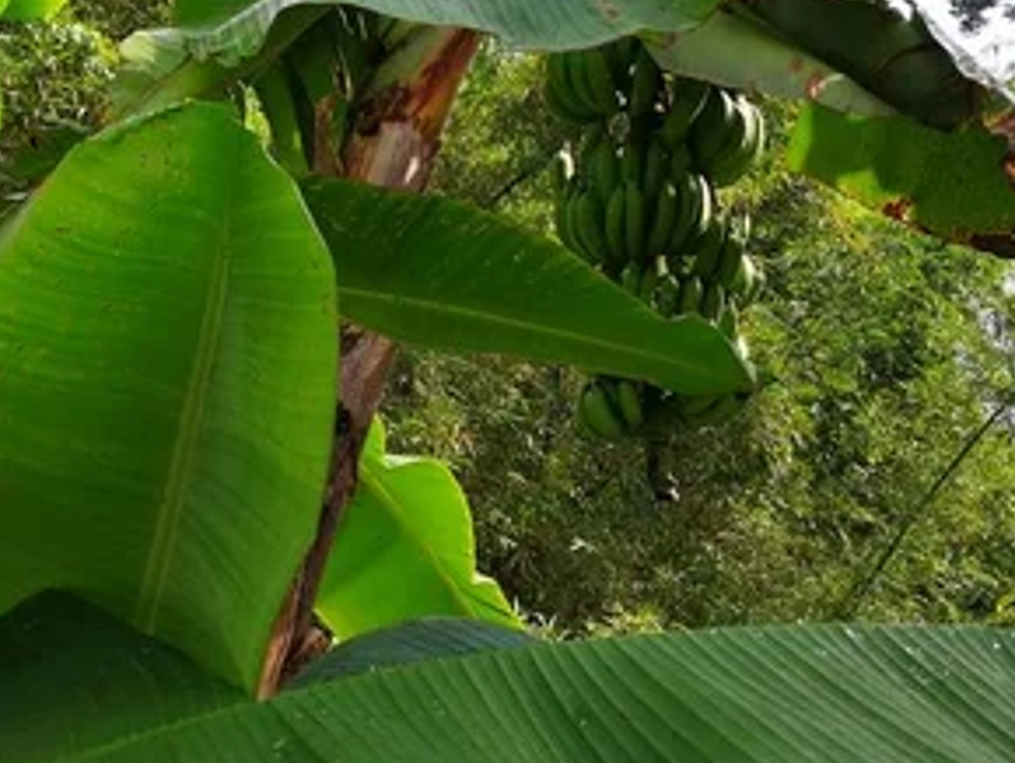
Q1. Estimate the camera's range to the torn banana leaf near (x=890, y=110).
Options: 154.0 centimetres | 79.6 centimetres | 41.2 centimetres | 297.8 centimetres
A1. 297.8 centimetres

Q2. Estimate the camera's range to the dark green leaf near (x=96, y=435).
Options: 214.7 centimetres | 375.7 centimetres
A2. 214.7 centimetres

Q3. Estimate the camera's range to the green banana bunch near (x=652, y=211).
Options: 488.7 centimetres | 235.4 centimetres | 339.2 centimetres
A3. 339.2 centimetres

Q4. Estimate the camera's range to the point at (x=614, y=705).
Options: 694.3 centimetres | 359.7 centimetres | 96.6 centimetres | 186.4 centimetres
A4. 186.4 centimetres

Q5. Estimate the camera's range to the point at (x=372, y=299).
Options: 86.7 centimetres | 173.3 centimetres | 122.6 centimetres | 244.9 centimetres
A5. 244.9 centimetres

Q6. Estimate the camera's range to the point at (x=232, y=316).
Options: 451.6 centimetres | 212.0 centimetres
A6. 212.0 centimetres

